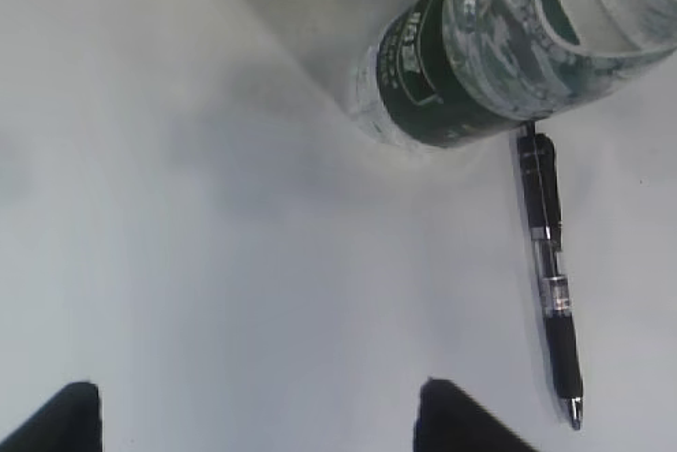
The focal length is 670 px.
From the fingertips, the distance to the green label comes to sixteen centimetres.
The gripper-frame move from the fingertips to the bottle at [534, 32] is eight centimetres right, six centimetres up and nine centimetres forward.
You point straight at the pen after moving thirteen centimetres right and zero centimetres up.
